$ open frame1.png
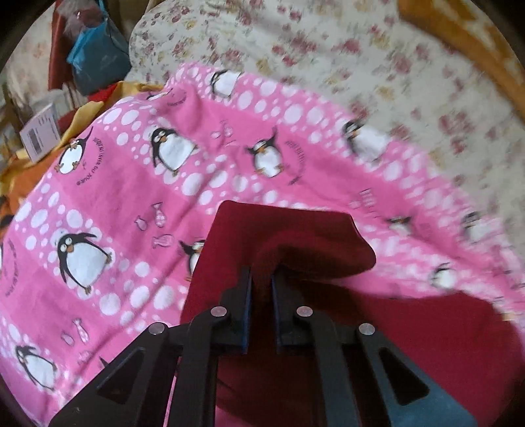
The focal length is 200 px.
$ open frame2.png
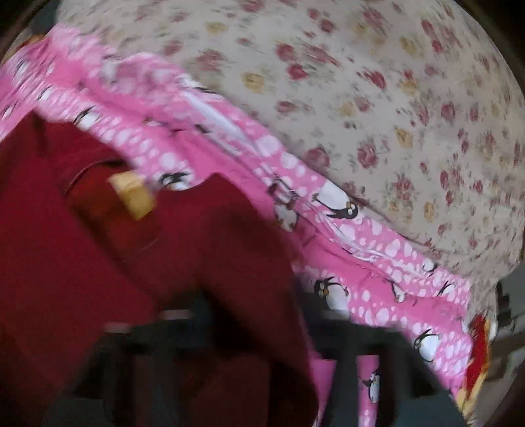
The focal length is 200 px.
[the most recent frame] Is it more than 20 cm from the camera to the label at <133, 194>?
no
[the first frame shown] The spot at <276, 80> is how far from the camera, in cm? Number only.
20.9
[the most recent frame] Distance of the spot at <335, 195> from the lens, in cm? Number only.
18.5
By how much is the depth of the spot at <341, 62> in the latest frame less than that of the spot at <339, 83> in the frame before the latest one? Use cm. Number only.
5.0
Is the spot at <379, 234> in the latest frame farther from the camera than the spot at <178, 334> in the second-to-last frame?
yes
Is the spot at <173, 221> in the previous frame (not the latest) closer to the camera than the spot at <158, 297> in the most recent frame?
no
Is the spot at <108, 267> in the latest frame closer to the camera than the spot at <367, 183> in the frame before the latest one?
yes
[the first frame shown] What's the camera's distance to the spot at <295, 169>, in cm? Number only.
22.2
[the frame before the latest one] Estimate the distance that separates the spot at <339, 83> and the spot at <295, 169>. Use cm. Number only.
13.6
